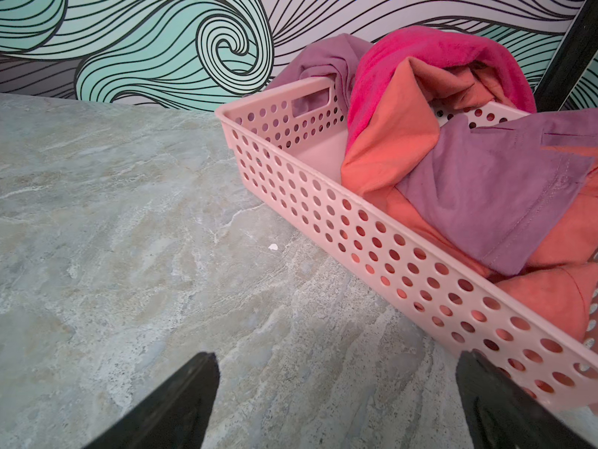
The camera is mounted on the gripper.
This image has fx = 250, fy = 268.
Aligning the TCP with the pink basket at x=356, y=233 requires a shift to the right.
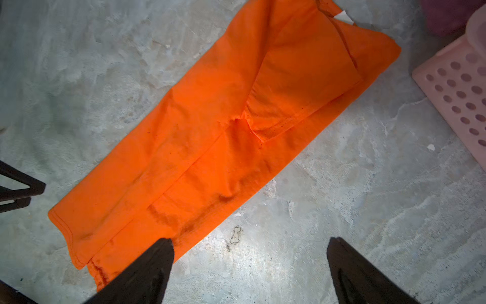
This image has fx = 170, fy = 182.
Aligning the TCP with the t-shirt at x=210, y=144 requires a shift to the left.
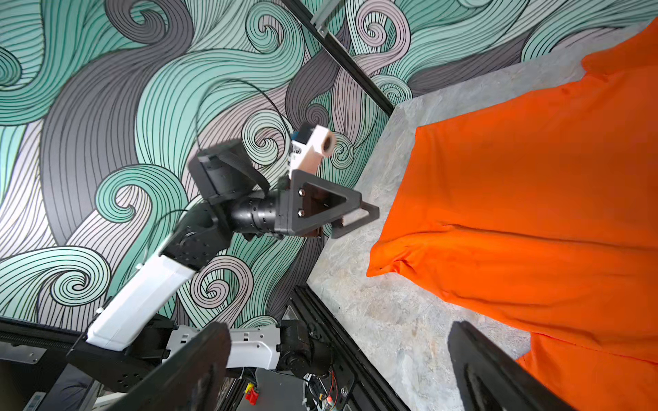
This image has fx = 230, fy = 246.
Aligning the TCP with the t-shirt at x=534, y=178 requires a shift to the right.
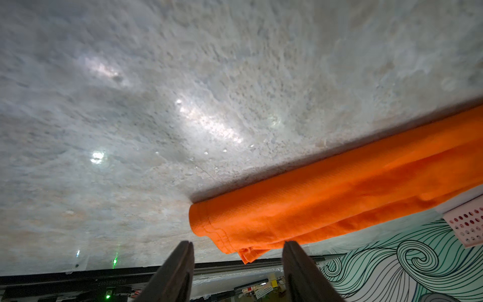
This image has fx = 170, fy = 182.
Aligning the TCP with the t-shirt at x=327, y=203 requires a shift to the right.
